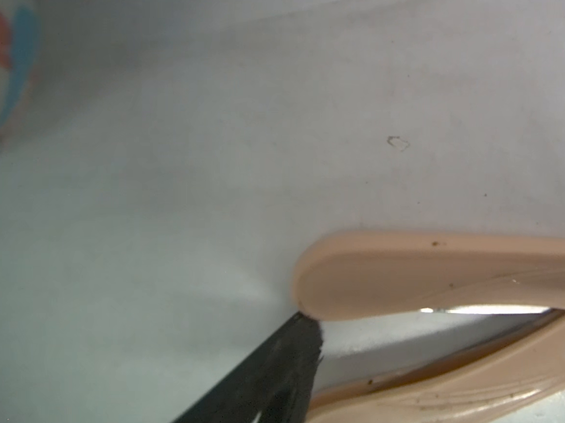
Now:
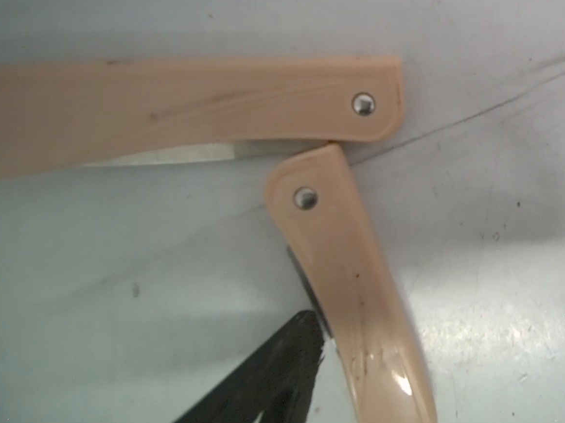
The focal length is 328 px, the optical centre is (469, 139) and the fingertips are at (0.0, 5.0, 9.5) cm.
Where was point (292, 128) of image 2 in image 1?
[541, 300]
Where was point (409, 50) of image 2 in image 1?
out of view
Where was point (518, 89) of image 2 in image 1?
out of view
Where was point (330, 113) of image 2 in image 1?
out of view
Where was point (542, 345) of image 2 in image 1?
out of view
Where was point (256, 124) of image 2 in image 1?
[517, 295]
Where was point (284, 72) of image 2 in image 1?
[544, 257]
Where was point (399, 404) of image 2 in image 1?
out of view
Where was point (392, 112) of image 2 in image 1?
out of view
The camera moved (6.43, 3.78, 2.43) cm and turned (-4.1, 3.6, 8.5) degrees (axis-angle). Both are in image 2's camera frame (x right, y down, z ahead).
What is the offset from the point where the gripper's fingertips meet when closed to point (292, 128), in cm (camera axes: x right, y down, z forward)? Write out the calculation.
Same point in image 1: (541, 300)
Lens distortion: small
Corrected for the turn = (541, 300) rotated by (4.1, -3.6, -8.5) degrees = (538, 260)
Parallax in x = 538 − 292 = 246 px
Pixels from centre = 538 − 469 = 69 px
Depth = (focal length × move right − pixels from centre × move ahead) ÷ parallax = (328 × 6.43 − 69 × 2.43) ÷ 246 = (2109.04 − 167.67) ÷ 246 = 1941.37 ÷ 246 = 7.9 cm
Right of the camera = (x − centre x) × depth ÷ focal length = (292 − 469) × 7.9 ÷ 328 = -4.3 cm
Down from the camera = (y − centre y) × depth ÷ focal length = (128 − 139) × 7.9 ÷ 328 = -0.3 cm
Offset = (right, down, depth) − fingertips = (-4.3, -0.3, 7.9) − (0.0, 5.0, 9.5) = (-4.3, -5.3, -1.6) cm
Would closing now pinch that exact spot? no
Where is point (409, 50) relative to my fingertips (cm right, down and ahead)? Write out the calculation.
Same point in image 1: out of view, so can't triangulate
Depth by eye ≈ 9.3 cm
Right of the camera = (x − centre x) × depth ÷ focal length = (409 − 469) × 9.3 ÷ 328 = -1.7 cm
Down from the camera = (y − centre y) × depth ÷ focal length = (50 − 139) × 9.3 ÷ 328 = -2.5 cm
Offset = (right, down, depth) − fingertips = (-1.7, -2.5, 9.3) − (0.0, 5.0, 9.5) = (-1.7, -7.5, -0.2) cm
Would closing now pinch that exact spot? no
